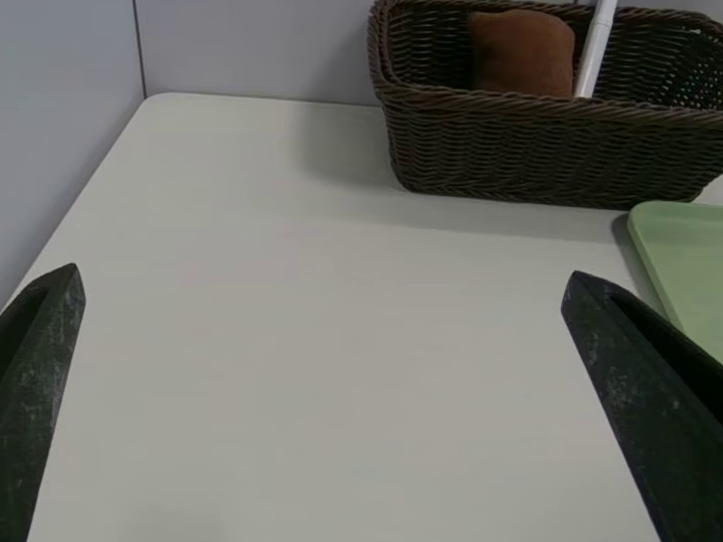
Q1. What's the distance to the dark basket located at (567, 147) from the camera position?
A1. 0.495 m

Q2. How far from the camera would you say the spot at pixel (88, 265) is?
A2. 0.432 m

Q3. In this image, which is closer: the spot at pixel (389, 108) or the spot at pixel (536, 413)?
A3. The spot at pixel (536, 413)

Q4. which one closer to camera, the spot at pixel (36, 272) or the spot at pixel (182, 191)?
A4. The spot at pixel (36, 272)

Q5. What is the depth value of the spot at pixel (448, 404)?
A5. 0.368 m

